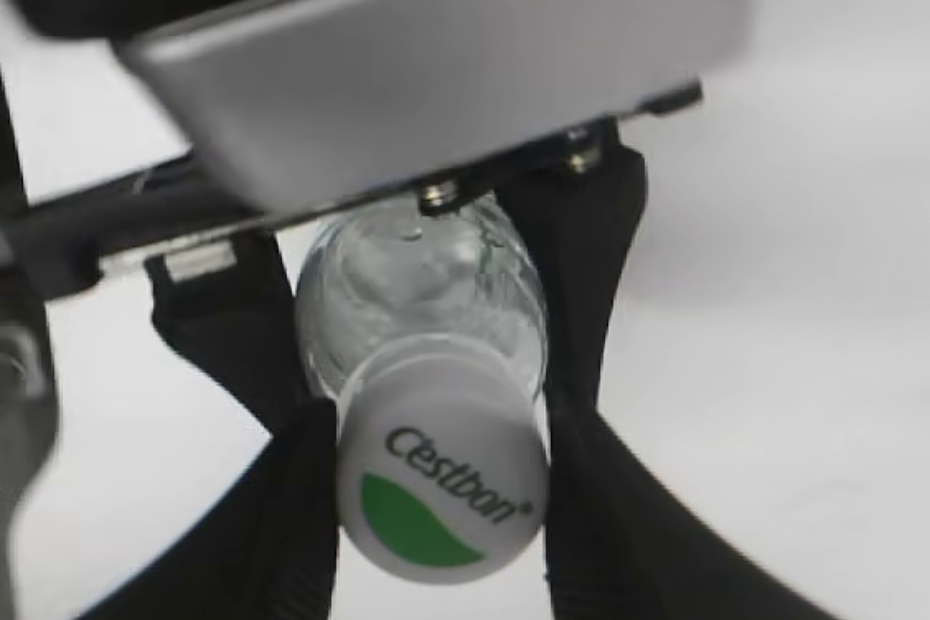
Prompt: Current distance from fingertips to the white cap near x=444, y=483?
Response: 7 mm

